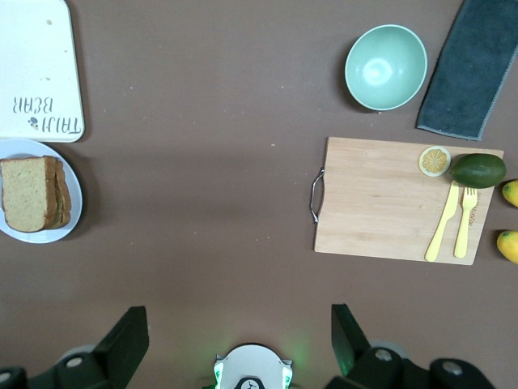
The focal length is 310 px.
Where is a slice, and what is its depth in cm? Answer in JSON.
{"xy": [29, 206], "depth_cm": 58.7}
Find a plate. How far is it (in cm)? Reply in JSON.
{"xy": [11, 147], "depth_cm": 61.8}
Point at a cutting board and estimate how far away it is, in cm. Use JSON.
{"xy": [380, 211], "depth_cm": 62.5}
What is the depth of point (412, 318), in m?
0.696
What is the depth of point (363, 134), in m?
0.598
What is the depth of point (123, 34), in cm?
57.5
